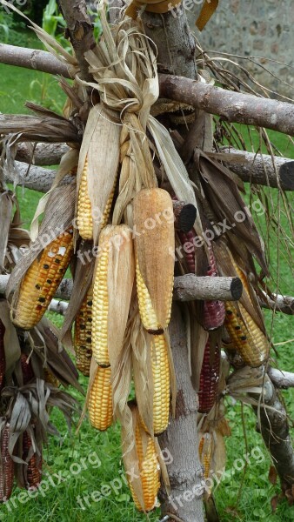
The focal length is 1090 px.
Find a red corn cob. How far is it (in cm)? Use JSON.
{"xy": [213, 306], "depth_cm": 157.4}
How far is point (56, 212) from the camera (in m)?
1.55
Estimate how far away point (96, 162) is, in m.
1.51
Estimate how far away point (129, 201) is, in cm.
150.9
